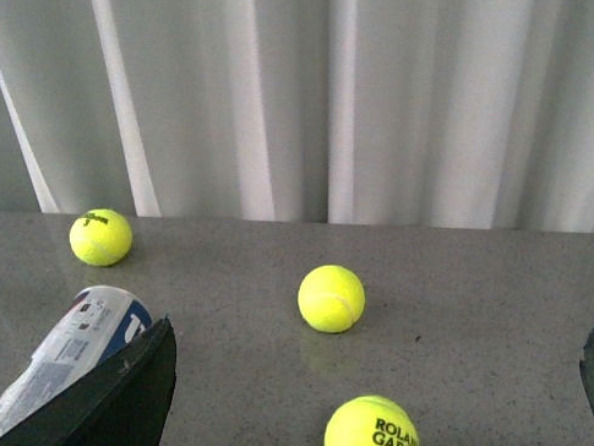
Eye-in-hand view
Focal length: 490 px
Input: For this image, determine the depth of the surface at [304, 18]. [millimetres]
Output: approximately 586mm
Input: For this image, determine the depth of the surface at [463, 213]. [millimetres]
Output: approximately 683mm
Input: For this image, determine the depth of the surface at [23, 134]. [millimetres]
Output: approximately 674mm
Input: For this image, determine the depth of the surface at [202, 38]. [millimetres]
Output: approximately 623mm
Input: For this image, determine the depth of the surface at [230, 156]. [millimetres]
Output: approximately 701mm
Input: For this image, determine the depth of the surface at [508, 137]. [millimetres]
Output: approximately 618mm
